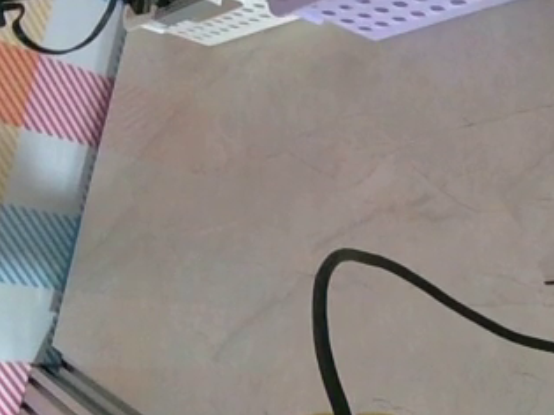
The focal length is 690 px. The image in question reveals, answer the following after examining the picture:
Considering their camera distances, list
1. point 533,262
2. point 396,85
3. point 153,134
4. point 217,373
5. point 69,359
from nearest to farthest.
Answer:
point 533,262, point 396,85, point 217,373, point 153,134, point 69,359

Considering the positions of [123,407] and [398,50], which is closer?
[398,50]

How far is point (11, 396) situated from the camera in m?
0.824

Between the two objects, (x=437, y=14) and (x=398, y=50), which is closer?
(x=437, y=14)

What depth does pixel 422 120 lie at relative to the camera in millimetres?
403

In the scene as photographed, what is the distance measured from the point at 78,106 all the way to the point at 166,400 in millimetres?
411

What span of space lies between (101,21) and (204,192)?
316mm

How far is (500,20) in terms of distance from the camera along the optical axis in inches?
14.55

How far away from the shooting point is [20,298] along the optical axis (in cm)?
81.9

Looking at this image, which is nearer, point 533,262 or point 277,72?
point 533,262

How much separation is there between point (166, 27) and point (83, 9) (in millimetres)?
301

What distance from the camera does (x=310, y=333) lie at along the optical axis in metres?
0.446

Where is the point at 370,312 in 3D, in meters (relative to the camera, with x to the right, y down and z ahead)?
(0.056, 0.062, 0.407)

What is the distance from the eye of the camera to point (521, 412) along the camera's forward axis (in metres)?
0.315

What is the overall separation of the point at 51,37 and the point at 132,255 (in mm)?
304

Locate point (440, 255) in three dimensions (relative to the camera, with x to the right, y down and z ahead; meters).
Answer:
(0.090, 0.026, 0.373)

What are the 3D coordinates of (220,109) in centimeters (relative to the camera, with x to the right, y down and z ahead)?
(-4.7, -8.4, 59.8)

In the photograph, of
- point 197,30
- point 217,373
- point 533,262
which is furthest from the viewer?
point 197,30

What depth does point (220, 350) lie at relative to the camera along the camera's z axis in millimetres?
524

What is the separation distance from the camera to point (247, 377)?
0.493 m

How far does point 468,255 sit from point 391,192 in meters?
0.073

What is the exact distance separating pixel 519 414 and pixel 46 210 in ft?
2.115

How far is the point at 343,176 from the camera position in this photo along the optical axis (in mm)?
451
